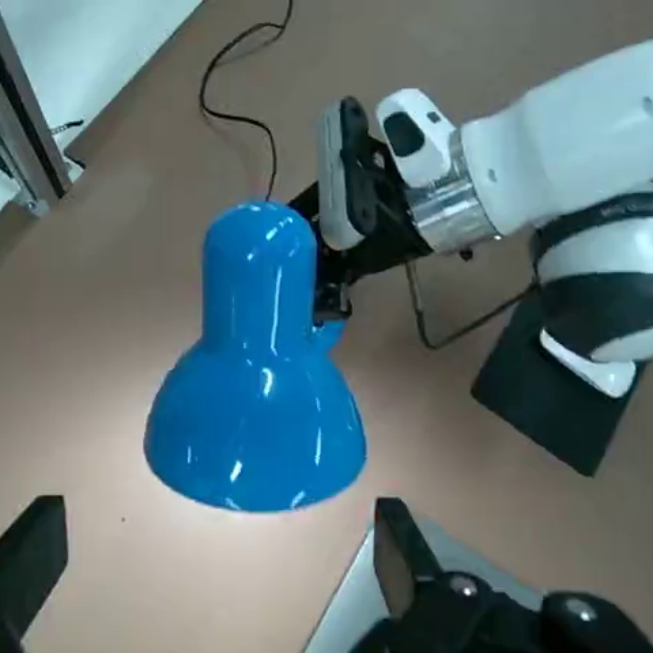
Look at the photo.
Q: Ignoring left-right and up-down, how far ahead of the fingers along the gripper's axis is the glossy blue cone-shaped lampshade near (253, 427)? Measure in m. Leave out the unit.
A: 0.076
